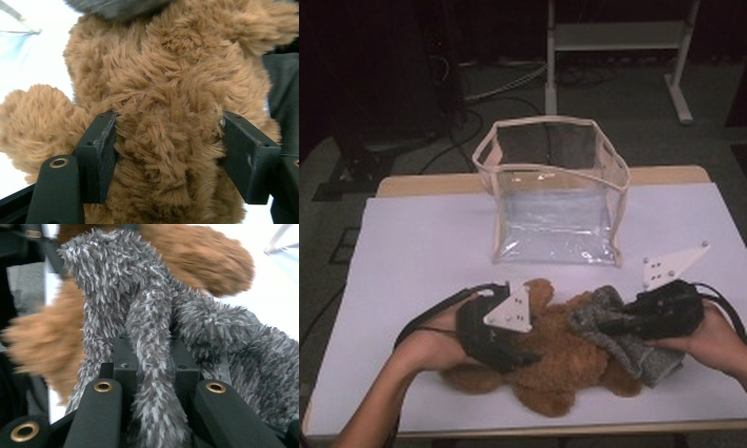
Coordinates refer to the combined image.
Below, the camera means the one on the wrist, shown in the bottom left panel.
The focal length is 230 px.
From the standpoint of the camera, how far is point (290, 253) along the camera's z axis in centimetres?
31.2

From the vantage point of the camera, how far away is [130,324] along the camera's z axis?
9.1cm

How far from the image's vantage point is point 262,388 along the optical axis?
104 millimetres

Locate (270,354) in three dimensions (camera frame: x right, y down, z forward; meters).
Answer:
(0.049, 0.008, 0.101)

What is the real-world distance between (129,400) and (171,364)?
0.018 m

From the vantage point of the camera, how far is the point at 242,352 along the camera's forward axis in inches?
4.11

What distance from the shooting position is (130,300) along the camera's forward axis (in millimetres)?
98

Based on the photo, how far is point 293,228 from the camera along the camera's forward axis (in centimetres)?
33.9

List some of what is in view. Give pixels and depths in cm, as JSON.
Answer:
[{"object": "bear", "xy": [210, 255], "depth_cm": 17.5}, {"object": "grey garment", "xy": [132, 286], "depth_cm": 9.7}]

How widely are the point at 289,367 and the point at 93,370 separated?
0.080 m

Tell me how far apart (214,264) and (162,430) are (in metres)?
0.143

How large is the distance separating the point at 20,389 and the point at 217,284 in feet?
1.033

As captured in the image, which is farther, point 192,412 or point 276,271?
point 276,271

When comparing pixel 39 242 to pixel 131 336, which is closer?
pixel 131 336

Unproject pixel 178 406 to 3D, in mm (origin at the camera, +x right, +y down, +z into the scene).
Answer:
(8, 21, 70)

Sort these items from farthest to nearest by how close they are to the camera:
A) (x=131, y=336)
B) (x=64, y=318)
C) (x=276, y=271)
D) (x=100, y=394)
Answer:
(x=276, y=271) → (x=64, y=318) → (x=131, y=336) → (x=100, y=394)

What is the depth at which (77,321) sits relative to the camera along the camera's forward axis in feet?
0.496

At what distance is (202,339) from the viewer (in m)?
0.095
